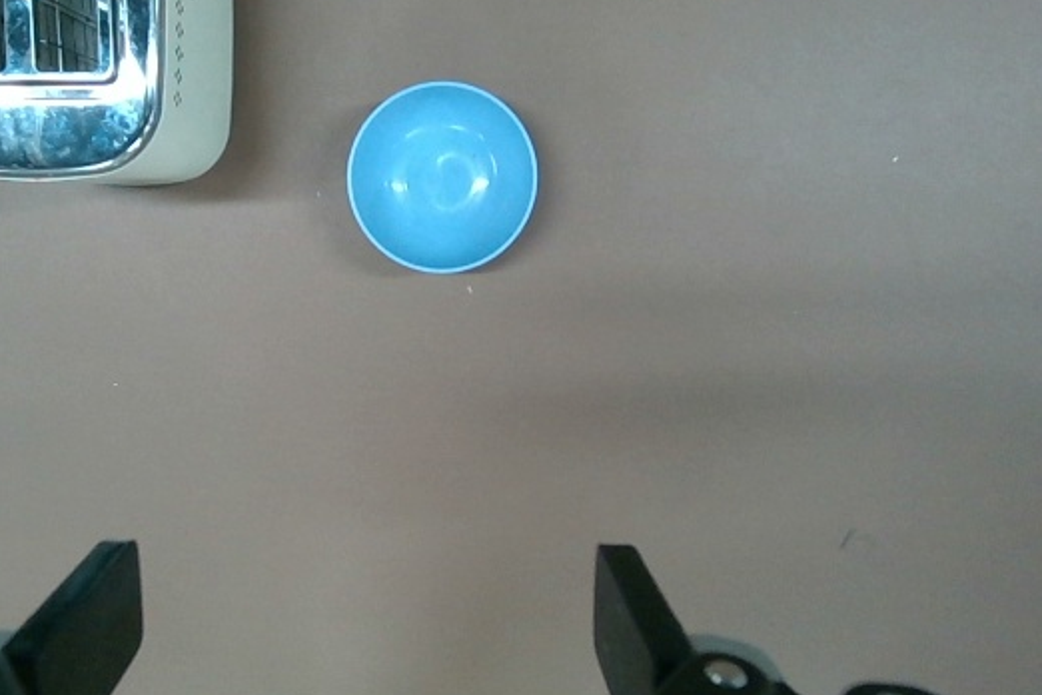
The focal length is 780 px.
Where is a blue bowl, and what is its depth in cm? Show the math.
Position in the image: (442, 168)
Edges: (442, 82), (442, 272)
Size in the image = 272 - 82 = 190 px
Real size: about 13.7 cm
Depth = focal length * real size / size in the image = 780 * 13.7 / 190 = 56.2 cm
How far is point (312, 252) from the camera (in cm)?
61.4
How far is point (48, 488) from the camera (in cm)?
63.9
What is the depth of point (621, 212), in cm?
60.5
